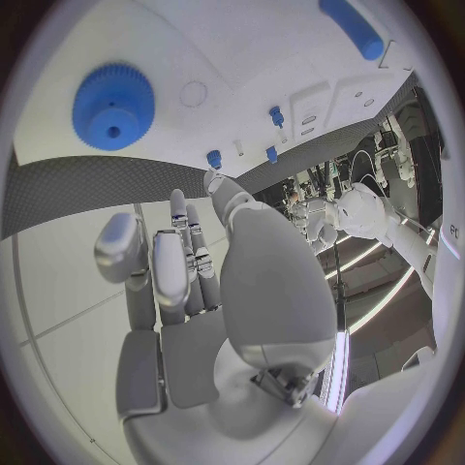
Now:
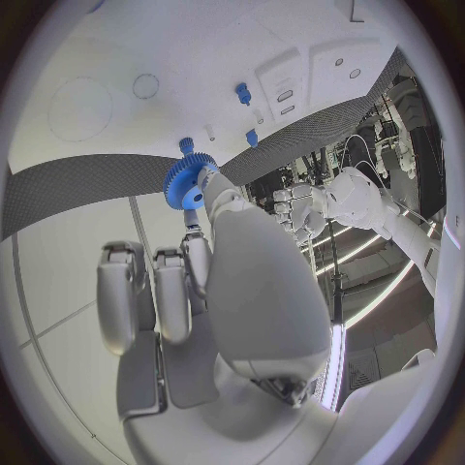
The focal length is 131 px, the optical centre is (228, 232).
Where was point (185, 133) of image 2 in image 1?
[215, 145]
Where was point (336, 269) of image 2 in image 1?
[339, 277]
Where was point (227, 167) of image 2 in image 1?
[242, 177]
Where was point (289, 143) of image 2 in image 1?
[299, 158]
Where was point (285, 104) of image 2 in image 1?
[307, 126]
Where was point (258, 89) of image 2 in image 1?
[288, 113]
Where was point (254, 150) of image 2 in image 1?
[269, 164]
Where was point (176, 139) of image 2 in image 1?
[205, 151]
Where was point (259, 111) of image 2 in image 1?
[283, 132]
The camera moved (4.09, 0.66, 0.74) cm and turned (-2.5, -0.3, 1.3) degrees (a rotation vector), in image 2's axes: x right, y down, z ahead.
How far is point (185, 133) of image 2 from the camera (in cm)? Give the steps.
Same point in image 1: (215, 145)
Lens distortion: too large to triangulate
Depth ≈ 16.0 cm
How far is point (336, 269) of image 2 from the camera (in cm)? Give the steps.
Same point in image 1: (339, 277)
Lens distortion: too large to triangulate
Depth ≈ 55.7 cm
